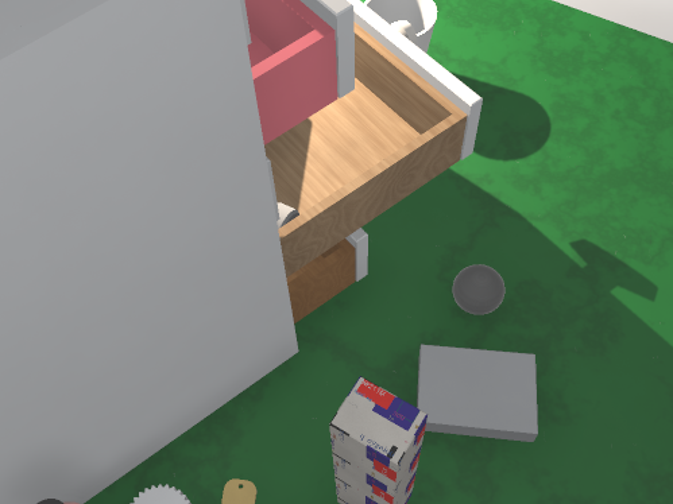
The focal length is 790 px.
How far into the scene is pixel (470, 181), counting from the camera? Report lengths in millimetres. -> 771 millimetres
Please tell me the depth of the box at (478, 392) as seen from the camera. Report lengths in millimetres. -> 638 millimetres
I'd like the distance from the camera to the ball at (479, 289). Report lengths in millimetres. -> 664 millimetres
Who's farther from the camera here, pixel (247, 364) or pixel (221, 74)? -> Pixel (247, 364)
Find the distance between pixel (26, 112) and the camera. Report lengths in millimetres. -> 316 millimetres
